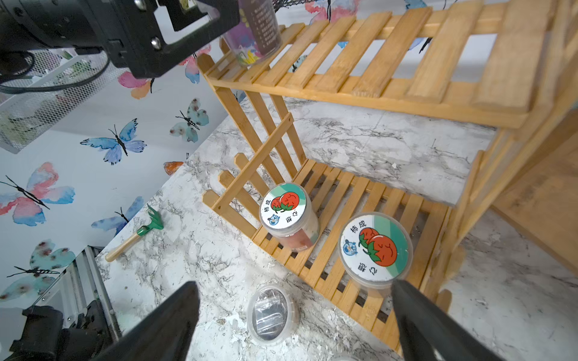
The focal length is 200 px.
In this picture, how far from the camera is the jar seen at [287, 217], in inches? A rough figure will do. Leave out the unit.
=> 12
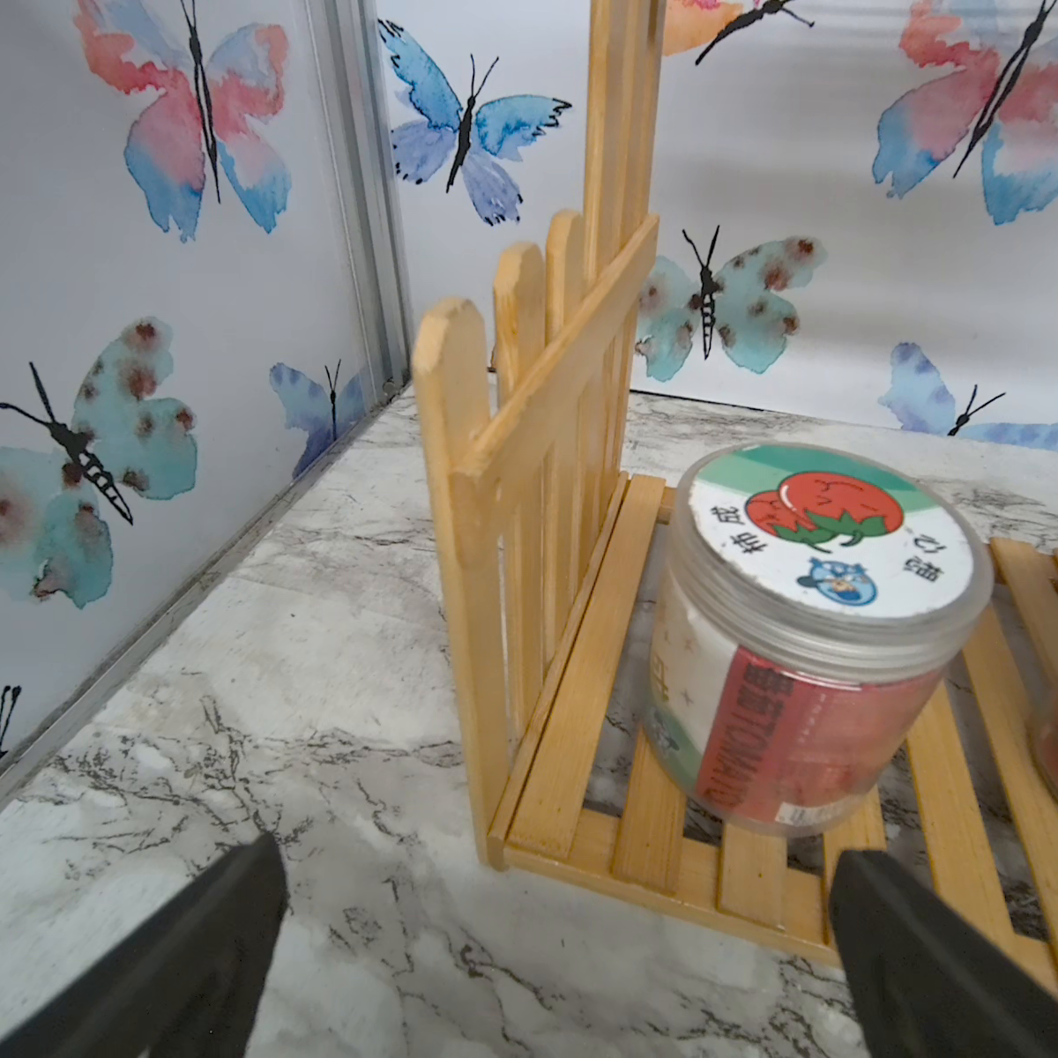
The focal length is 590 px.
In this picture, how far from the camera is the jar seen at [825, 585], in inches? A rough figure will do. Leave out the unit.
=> 6
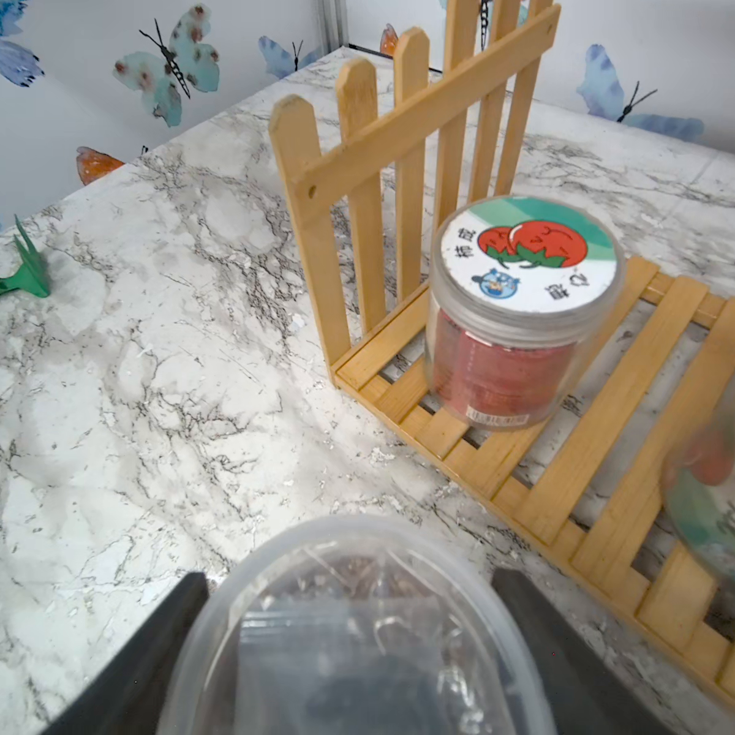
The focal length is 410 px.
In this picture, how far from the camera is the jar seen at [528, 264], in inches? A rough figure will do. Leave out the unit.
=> 7
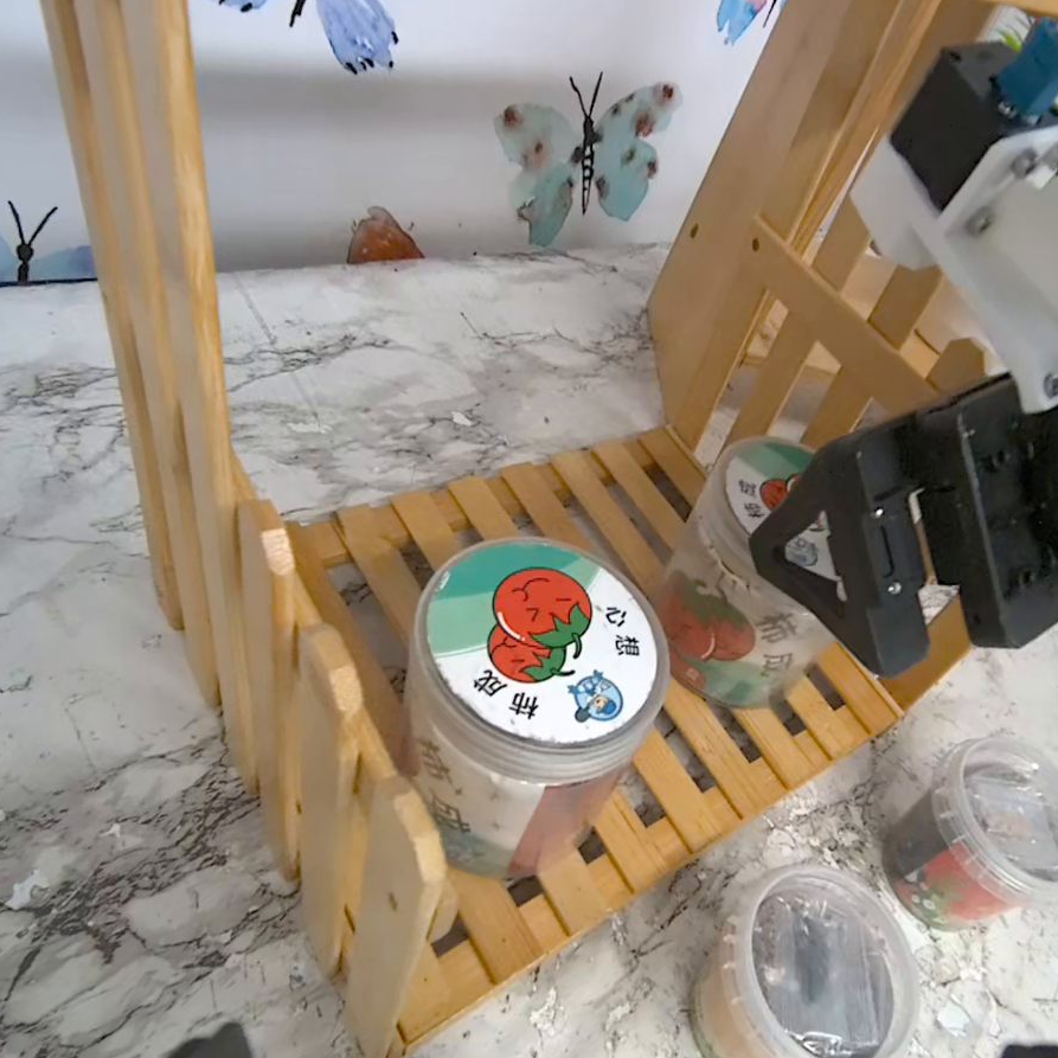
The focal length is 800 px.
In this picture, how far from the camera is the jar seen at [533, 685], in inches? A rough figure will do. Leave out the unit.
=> 9
